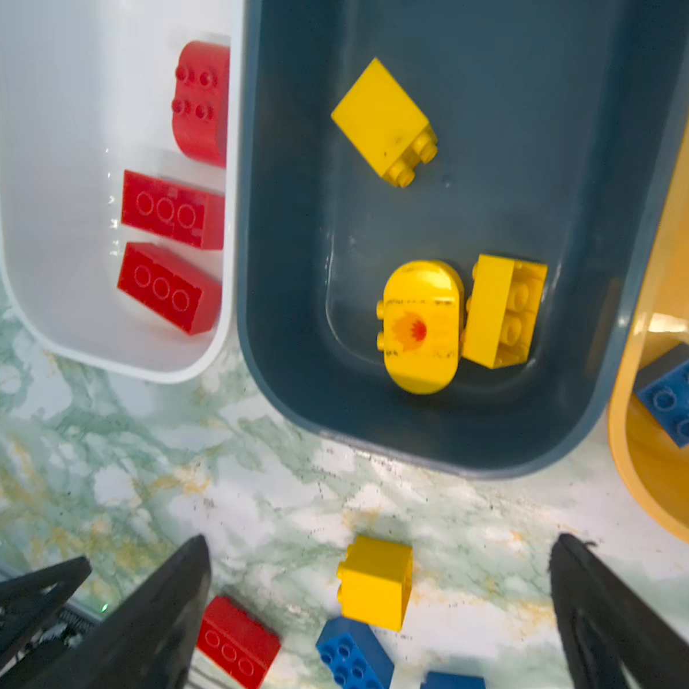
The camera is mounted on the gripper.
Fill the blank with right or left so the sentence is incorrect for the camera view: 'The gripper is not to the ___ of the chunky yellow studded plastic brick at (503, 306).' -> Left
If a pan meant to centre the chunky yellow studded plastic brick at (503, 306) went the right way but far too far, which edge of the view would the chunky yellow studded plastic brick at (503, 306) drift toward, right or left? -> Left
